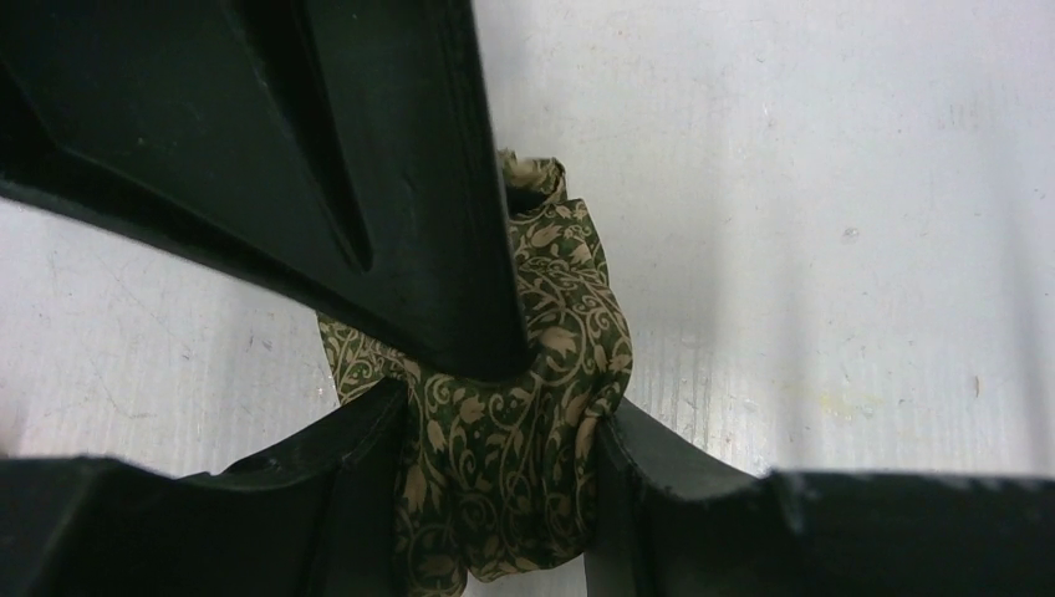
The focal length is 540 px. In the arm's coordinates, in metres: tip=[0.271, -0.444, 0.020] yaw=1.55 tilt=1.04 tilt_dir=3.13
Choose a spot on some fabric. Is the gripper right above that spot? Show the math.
Fabric: pixel (495, 488)
Going straight down, the gripper lands at: (506, 366)
Offset right in the picture: about 0.001 m
Offset up in the picture: about -0.026 m
Picture right, in the arm's axes = (cos(yaw), sin(yaw)) = (cos(1.55), sin(1.55)) = (0.021, 1.000)
Picture up, in the arm's axes = (-sin(yaw), cos(yaw)) = (-1.000, 0.021)
Move = offset right * picture right + offset up * picture up = 0.001 * (0.021, 1.000) + (-0.026) * (-1.000, 0.021) = (0.026, 0.000) m
Goal = tip + move = (0.271, -0.444) + (0.026, 0.000) = (0.297, -0.444) m
Length of the move = sqrt(0.026^2 + 0.000^2) = 0.026 m
Lined up (within 0.02 m)? 0.026 >= 0.02, so no
